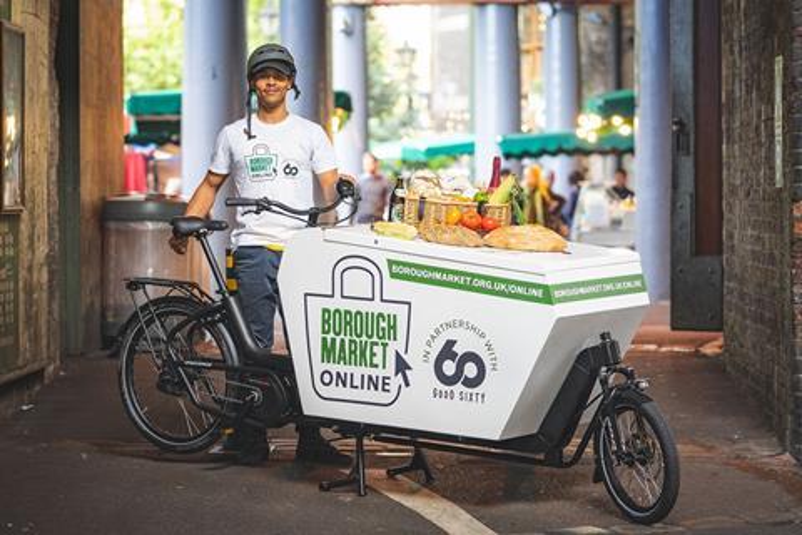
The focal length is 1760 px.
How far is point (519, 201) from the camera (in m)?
7.47
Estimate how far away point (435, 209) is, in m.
7.25
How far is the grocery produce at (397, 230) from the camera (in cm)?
711.3
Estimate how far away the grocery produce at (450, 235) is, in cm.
696.5
